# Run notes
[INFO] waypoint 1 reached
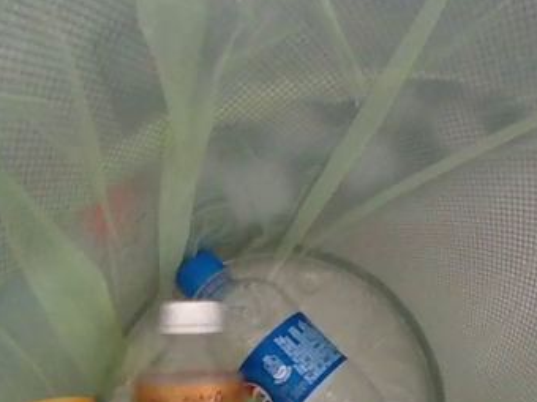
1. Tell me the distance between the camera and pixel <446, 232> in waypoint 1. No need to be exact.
12 in
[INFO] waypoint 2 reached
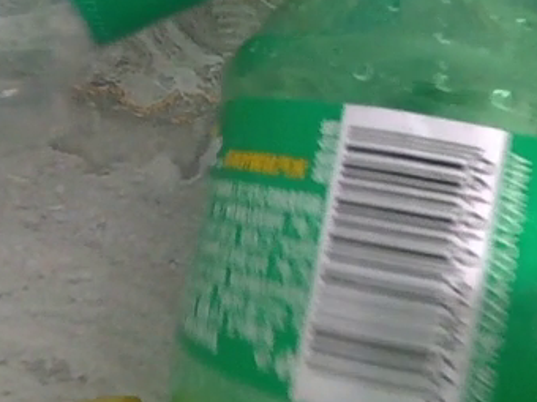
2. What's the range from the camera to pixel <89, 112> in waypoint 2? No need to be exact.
5 in
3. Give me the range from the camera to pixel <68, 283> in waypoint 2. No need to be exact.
5 in
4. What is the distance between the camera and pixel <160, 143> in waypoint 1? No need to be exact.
11 in
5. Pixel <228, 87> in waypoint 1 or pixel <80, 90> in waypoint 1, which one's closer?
pixel <80, 90> in waypoint 1
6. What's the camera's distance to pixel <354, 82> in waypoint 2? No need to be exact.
3 in
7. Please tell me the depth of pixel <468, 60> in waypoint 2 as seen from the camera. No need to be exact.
3 in
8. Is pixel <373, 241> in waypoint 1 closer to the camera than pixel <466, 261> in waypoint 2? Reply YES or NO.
NO
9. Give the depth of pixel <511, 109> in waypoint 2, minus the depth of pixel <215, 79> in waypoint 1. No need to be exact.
-7 in
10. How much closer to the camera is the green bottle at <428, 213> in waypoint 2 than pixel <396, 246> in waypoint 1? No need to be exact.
12 in
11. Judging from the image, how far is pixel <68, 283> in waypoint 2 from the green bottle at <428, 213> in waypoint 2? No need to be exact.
3 in
